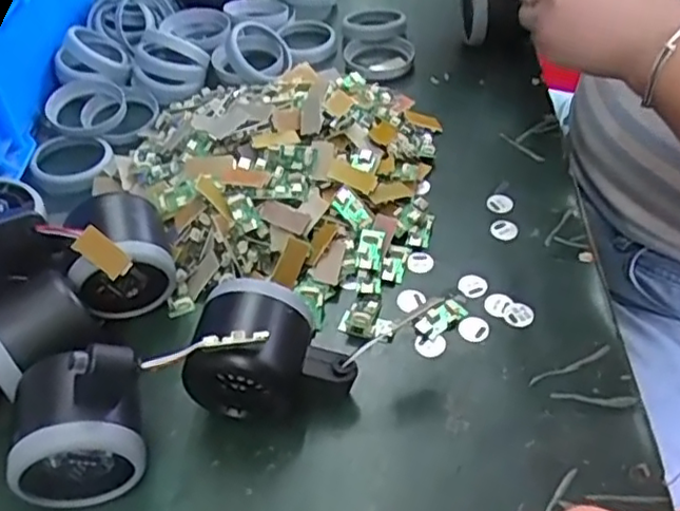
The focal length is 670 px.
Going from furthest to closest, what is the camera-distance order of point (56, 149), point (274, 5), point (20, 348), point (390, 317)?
point (274, 5) > point (56, 149) > point (390, 317) > point (20, 348)

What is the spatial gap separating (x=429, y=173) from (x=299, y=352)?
19.4cm

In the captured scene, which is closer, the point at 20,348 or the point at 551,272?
the point at 20,348

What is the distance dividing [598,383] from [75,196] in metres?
0.361

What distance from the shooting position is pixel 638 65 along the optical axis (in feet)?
1.433

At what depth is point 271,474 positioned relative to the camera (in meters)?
0.332

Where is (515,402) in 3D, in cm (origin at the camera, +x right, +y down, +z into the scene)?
(9.1, 7.7, 35.0)

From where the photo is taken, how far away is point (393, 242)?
437mm

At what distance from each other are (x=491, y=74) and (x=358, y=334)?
27.9 cm

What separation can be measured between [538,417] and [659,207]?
25.9 centimetres

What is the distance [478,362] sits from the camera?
0.369m

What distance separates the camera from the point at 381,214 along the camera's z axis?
43.2cm

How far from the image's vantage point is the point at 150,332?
1.316ft

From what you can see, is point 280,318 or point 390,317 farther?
point 390,317

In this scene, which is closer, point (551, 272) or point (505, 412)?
point (505, 412)

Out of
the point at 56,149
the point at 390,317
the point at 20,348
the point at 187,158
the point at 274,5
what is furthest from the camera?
the point at 274,5

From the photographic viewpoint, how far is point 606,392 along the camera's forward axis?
1.157 feet

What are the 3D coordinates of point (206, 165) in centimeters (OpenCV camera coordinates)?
(-8.6, -5.8, 43.2)

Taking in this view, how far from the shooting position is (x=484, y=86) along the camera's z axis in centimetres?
54.8

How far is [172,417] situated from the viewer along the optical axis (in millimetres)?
357

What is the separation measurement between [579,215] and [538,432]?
0.527 feet

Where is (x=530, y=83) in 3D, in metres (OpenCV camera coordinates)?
(0.154, -0.138, 0.541)

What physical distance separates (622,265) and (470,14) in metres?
0.250
